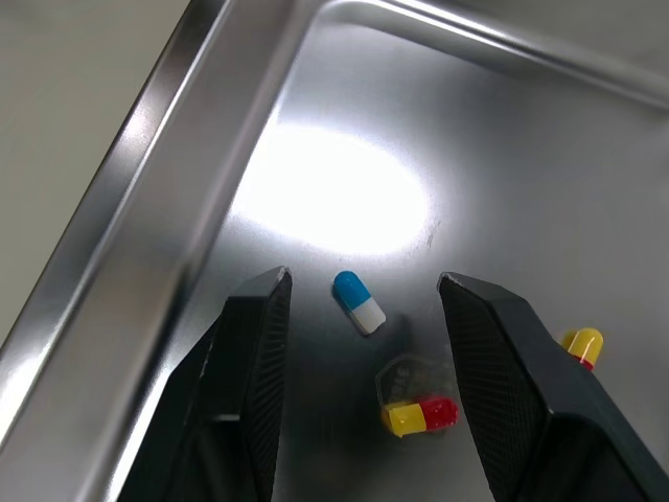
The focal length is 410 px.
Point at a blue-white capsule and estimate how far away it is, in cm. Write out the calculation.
Pixel: (356, 298)
Opposite edges: (339, 274), (377, 328)
Apparent size = sqrt((377 - 339)**2 + (328 - 274)**2) = 66 px
Physical size ~ 1.9 cm
Distance from the camera = focal length * physical size / apparent size = 410 * 1.9 / 66 = 11.8 cm
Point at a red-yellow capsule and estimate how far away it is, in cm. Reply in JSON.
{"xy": [583, 342], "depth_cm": 12.4}
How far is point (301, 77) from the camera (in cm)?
13.9
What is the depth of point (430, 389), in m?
0.119
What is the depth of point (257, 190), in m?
0.127
